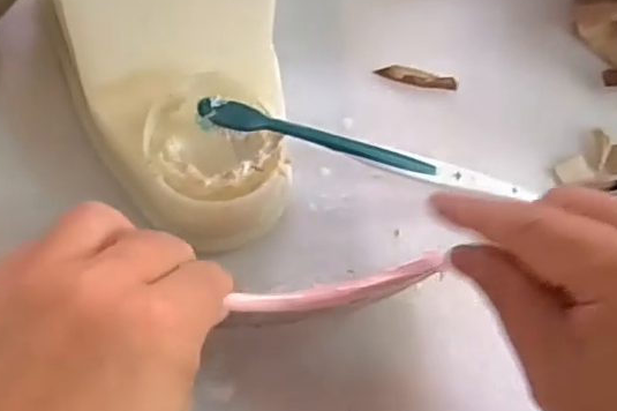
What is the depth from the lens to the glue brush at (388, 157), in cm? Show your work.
Edge pixels: (197, 107), (539, 197)
Actual span across the line of sight: about 17.5 cm
Apparent span = sqrt((539 - 197)^2 + (197 - 107)^2) = 354 px
Focal length: about 680 px
Depth = focal length * actual span / apparent span = 680 * 17.5 / 354 = 33.6 cm
